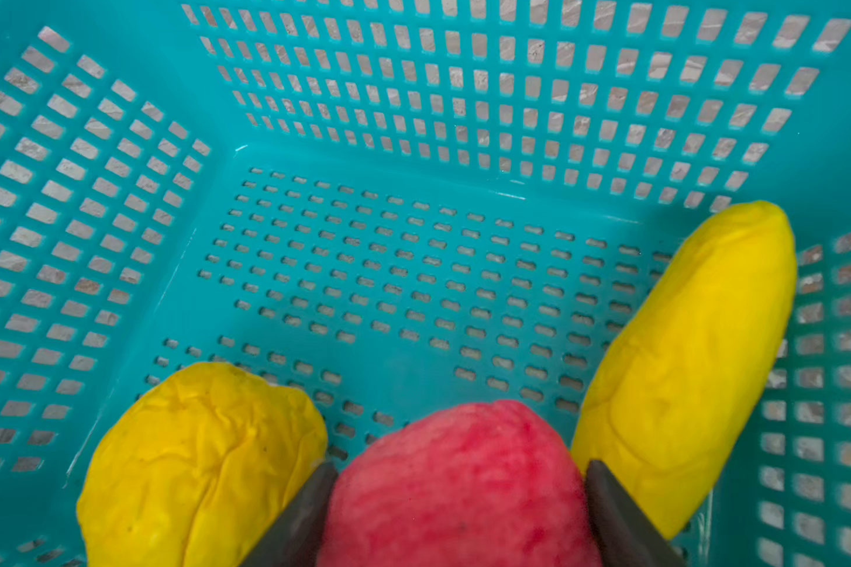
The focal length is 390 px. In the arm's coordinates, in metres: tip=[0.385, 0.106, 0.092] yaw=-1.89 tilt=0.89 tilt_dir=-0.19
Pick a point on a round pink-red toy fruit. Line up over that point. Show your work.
Round pink-red toy fruit: at (461, 524)
Going straight down, the gripper lands at: (456, 484)
Gap right in the image: about 0.003 m
Gap up in the image: about -0.006 m
Image right, in the arm's axes = (cos(yaw), sin(yaw)) = (cos(-1.89), sin(-1.89)) = (-0.314, -0.949)
Image up, in the arm's axes = (-sin(yaw), cos(yaw)) = (0.949, -0.314)
Move = gap right * image right + gap up * image up = 0.003 * (-0.314, -0.949) + (-0.006) * (0.949, -0.314) = (-0.007, -0.001) m
New position = tip + move = (0.385, 0.106) + (-0.007, -0.001) = (0.378, 0.105) m
Length of the move = sqrt((-0.007)^2 + (-0.001)^2) = 0.007 m
Already lined up (within 0.02 m)? 0.007 < 0.02, so yes
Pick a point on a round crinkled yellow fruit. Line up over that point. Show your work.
Round crinkled yellow fruit: at (200, 483)
Going straight down, the gripper lands at: (456, 484)
Gap right in the image: about -0.080 m
Gap up in the image: about -0.001 m
Image right, in the arm's axes = (cos(yaw), sin(yaw)) = (cos(-1.89), sin(-1.89)) = (-0.314, -0.949)
Image up, in the arm's axes = (-sin(yaw), cos(yaw)) = (0.949, -0.314)
Move = gap right * image right + gap up * image up = -0.080 * (-0.314, -0.949) + (-0.001) * (0.949, -0.314) = (0.024, 0.076) m
New position = tip + move = (0.385, 0.106) + (0.024, 0.076) = (0.409, 0.182) m
Length of the move = sqrt(0.024^2 + 0.076^2) = 0.080 m
Already lined up (within 0.02 m)? 0.080 >= 0.02, so no
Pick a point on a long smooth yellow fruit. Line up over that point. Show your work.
Long smooth yellow fruit: at (686, 366)
Going straight down, the gripper lands at: (456, 484)
Gap right in the image: about 0.068 m
Gap up in the image: about 0.028 m
Image right, in the arm's axes = (cos(yaw), sin(yaw)) = (cos(-1.89), sin(-1.89)) = (-0.314, -0.949)
Image up, in the arm's axes = (-sin(yaw), cos(yaw)) = (0.949, -0.314)
Move = gap right * image right + gap up * image up = 0.068 * (-0.314, -0.949) + 0.028 * (0.949, -0.314) = (0.005, -0.073) m
New position = tip + move = (0.385, 0.106) + (0.005, -0.073) = (0.390, 0.033) m
Length of the move = sqrt(0.005^2 + (-0.073)^2) = 0.073 m
Already lined up (within 0.02 m)? 0.073 >= 0.02, so no
